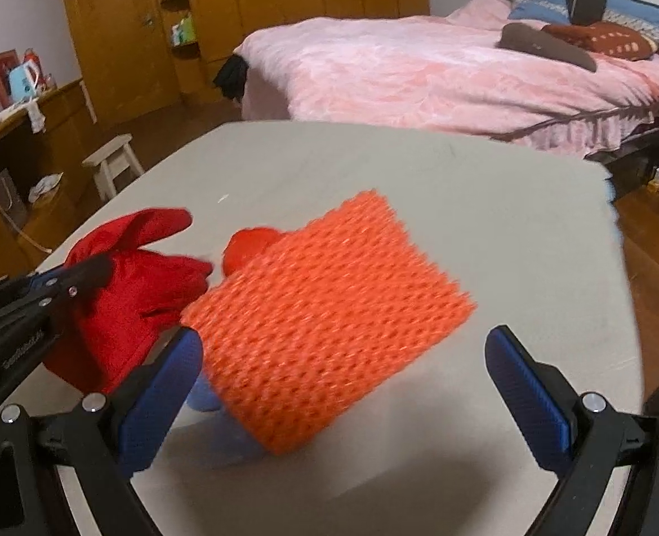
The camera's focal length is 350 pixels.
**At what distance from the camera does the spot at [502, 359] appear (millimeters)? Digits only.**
95

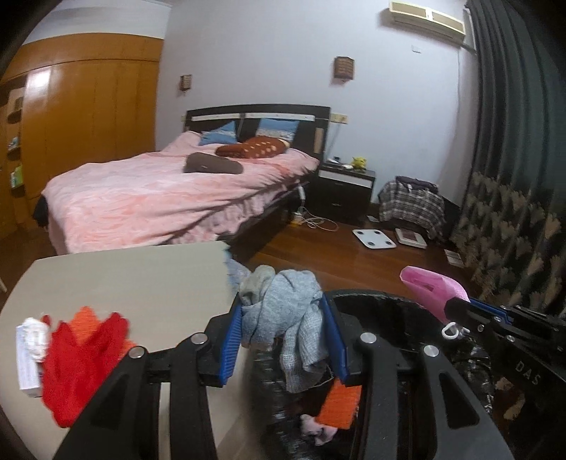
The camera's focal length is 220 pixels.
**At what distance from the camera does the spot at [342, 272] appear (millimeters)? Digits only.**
1240

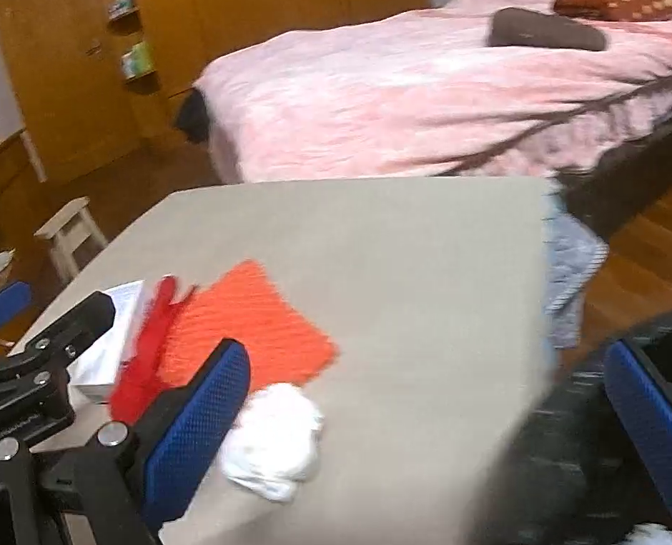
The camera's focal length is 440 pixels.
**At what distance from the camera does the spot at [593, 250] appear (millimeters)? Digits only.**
477

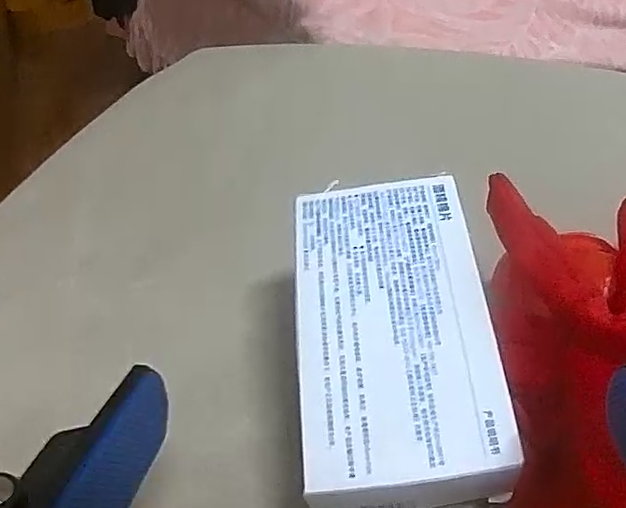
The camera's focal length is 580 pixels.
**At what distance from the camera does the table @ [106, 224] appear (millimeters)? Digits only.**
288

